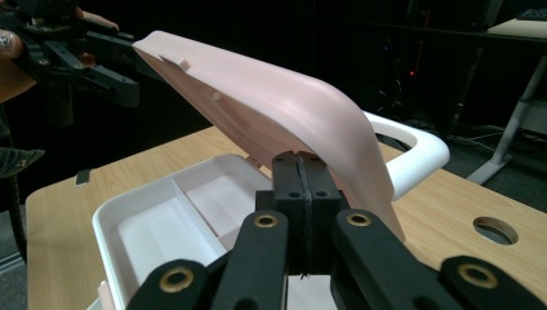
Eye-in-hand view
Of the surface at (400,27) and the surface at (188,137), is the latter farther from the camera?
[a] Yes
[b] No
b
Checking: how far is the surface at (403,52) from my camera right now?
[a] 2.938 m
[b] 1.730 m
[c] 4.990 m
b
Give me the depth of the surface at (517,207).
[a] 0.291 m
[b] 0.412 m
b
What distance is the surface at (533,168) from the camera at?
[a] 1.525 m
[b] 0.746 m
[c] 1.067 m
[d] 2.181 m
a
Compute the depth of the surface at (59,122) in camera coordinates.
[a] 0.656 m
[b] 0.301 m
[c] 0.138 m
b
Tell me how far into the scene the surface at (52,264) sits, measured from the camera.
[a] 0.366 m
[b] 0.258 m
a
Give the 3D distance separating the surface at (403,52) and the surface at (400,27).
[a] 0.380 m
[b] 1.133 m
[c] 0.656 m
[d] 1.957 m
c
